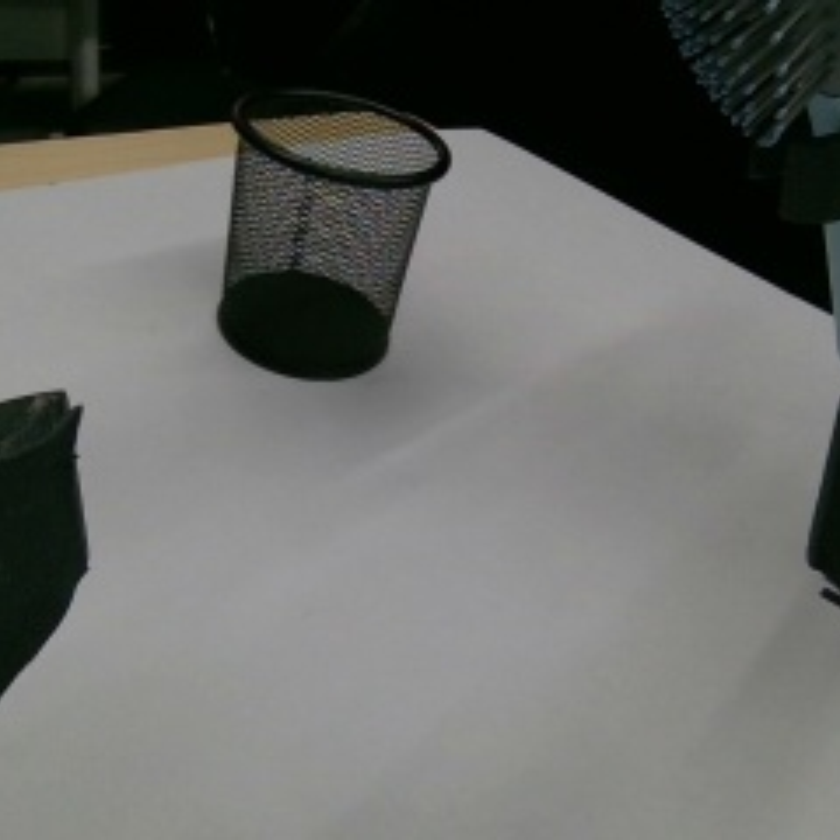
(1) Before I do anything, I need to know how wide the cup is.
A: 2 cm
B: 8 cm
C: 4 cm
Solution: B
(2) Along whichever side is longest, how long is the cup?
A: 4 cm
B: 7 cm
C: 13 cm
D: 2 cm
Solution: C
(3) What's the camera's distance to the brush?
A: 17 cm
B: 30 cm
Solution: A
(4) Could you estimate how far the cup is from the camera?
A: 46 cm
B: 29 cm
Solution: B
